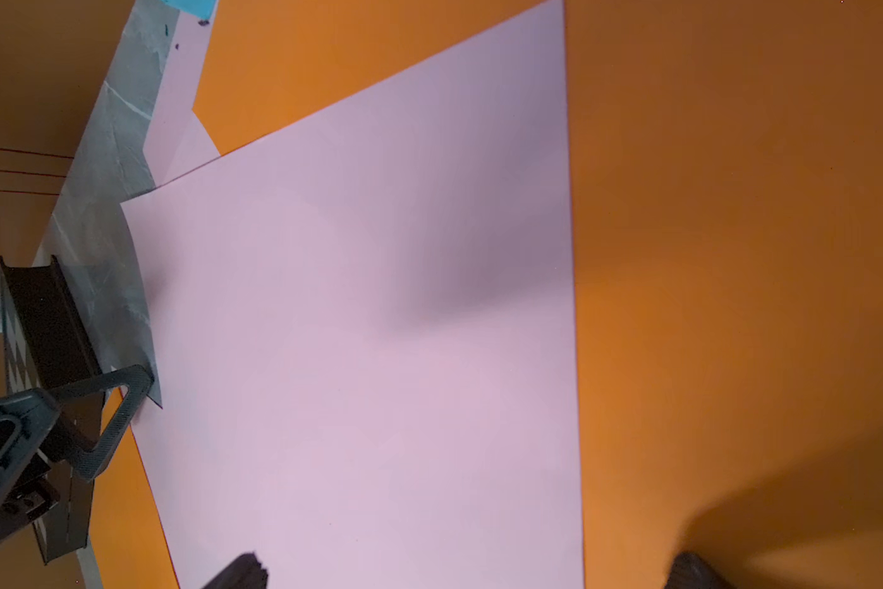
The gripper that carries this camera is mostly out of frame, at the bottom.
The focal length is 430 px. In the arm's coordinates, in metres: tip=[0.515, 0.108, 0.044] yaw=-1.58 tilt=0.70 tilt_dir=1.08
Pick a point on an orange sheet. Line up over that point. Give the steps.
Orange sheet: at (827, 130)
Going straight down, the gripper lands at: (542, 506)
Gap right in the image ≈ 0.053 m
Gap up in the image ≈ 0.087 m
Image right, in the arm's axes = (cos(yaw), sin(yaw)) = (cos(-1.58), sin(-1.58)) = (-0.009, -1.000)
Image up, in the arm's axes = (-sin(yaw), cos(yaw)) = (1.000, -0.009)
Move = gap right × image right + gap up × image up = 0.053 × (-0.009, -1.000) + 0.087 × (1.000, -0.009) = (0.087, -0.054) m
Target = tip + move = (0.515, 0.108) + (0.087, -0.054) = (0.602, 0.054) m
Length of the move = √(0.087² + (-0.054)²) = 0.102 m
Lined up already (within 0.02 m)? 0.102 ≥ 0.02, so no
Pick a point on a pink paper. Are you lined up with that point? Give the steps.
Pink paper: at (178, 146)
Going straight down, the gripper lands at: (542, 506)
Gap right in the image ≈ -0.218 m
Gap up in the image ≈ 0.121 m
Image right, in the arm's axes = (cos(yaw), sin(yaw)) = (cos(-1.58), sin(-1.58)) = (-0.009, -1.000)
Image up, in the arm's axes = (-sin(yaw), cos(yaw)) = (1.000, -0.009)
Move = gap right × image right + gap up × image up = -0.218 × (-0.009, -1.000) + 0.121 × (1.000, -0.009) = (0.123, 0.217) m
Target = tip + move = (0.515, 0.108) + (0.123, 0.217) = (0.638, 0.325) m
Length of the move = √(0.123² + 0.217²) = 0.249 m
Lined up (within 0.02 m)? 0.249 ≥ 0.02, so no
